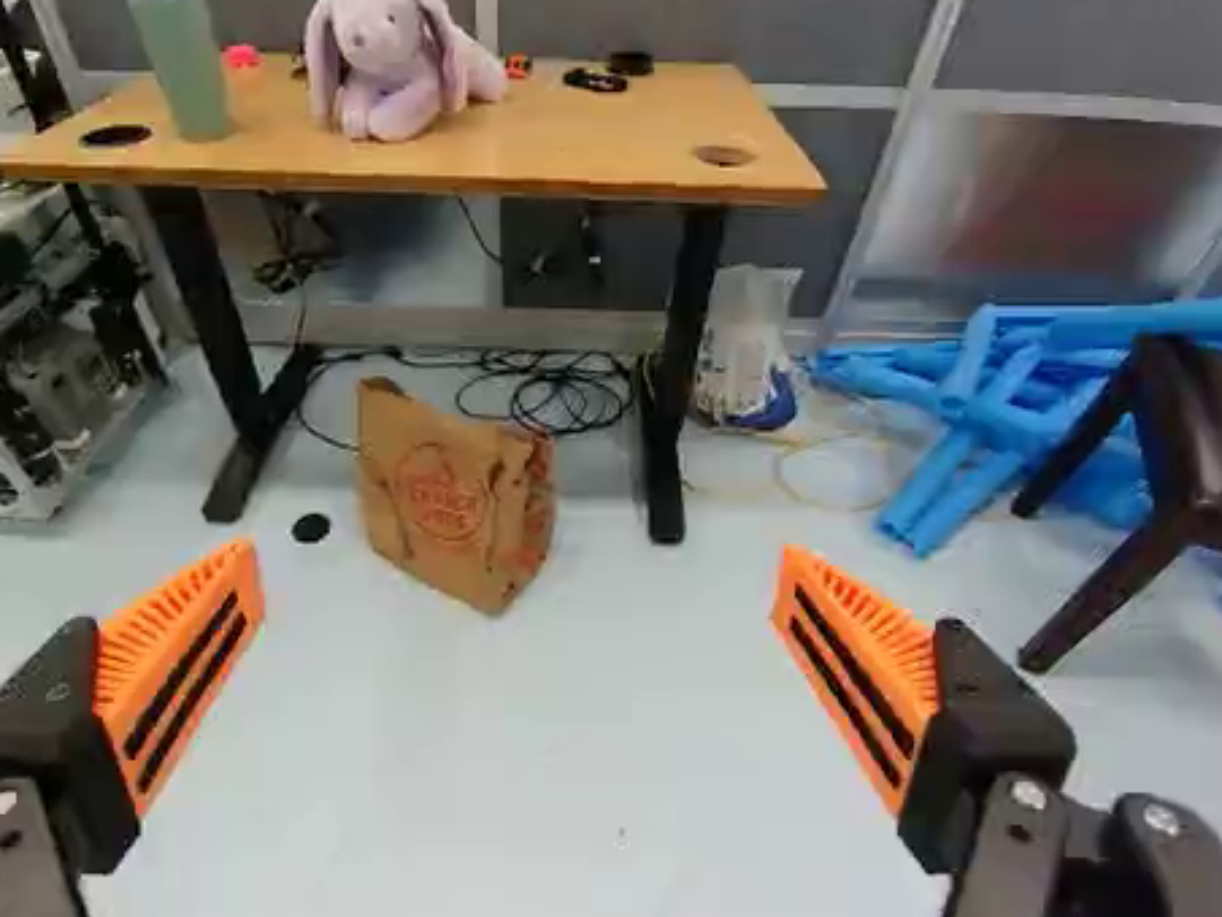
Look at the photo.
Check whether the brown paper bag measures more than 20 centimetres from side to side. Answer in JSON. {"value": true}
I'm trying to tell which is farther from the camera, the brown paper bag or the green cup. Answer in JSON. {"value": "brown paper bag"}
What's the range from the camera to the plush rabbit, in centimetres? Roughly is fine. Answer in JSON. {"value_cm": 81}
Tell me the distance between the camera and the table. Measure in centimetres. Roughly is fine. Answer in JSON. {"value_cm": 84}
